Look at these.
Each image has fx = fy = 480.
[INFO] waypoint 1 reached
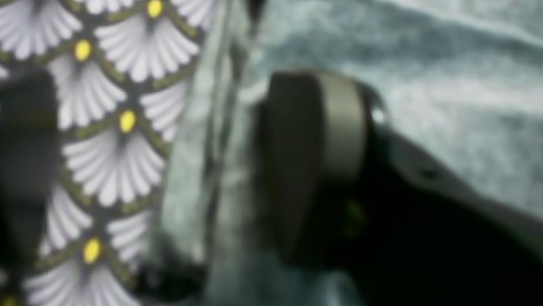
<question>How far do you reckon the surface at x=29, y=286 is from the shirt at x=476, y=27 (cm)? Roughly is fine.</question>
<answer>14 cm</answer>
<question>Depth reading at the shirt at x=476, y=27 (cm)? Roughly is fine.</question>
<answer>14 cm</answer>
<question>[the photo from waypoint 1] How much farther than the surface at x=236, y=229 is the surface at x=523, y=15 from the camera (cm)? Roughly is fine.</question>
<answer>4 cm</answer>
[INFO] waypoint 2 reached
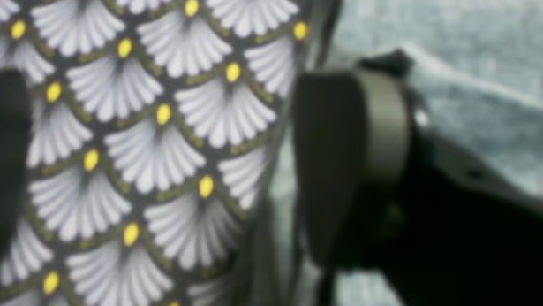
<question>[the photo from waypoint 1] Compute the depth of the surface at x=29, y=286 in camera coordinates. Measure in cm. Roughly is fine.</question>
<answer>13 cm</answer>
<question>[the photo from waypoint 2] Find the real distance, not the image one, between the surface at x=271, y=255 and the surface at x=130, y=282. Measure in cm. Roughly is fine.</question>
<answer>4 cm</answer>
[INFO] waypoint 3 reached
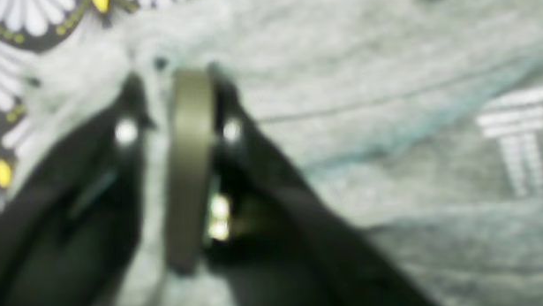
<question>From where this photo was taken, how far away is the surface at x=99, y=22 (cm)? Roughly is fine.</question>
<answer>12 cm</answer>
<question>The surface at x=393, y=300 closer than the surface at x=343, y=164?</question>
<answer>Yep</answer>
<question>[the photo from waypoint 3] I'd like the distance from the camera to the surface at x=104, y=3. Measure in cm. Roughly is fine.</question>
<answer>12 cm</answer>
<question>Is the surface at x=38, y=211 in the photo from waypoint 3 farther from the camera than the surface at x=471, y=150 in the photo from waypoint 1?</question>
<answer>Nope</answer>
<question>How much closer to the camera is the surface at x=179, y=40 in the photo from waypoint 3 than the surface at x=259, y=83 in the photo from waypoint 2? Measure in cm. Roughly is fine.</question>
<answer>3 cm</answer>
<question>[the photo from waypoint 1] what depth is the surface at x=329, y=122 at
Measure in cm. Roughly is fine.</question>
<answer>9 cm</answer>
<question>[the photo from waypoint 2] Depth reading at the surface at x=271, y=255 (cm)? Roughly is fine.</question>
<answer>14 cm</answer>
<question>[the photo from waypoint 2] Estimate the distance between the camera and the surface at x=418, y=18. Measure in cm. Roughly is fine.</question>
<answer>15 cm</answer>
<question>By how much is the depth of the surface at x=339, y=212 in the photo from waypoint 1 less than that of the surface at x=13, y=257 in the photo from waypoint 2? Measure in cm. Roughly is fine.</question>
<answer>5 cm</answer>
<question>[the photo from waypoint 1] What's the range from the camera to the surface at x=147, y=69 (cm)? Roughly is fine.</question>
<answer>15 cm</answer>
